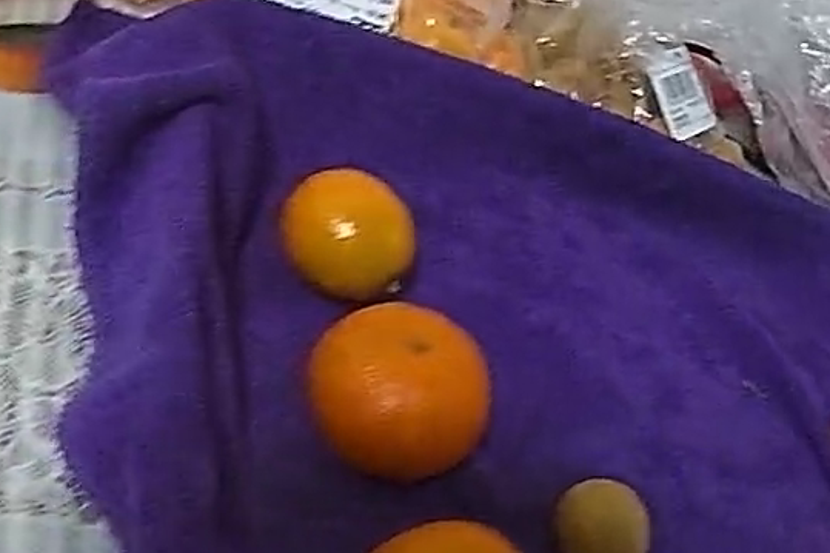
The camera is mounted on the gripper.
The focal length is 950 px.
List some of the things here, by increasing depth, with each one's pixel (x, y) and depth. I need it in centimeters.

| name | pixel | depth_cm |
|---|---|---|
| orange fruit | [398, 392] | 20.2 |
| orange fruit | [347, 233] | 23.3 |

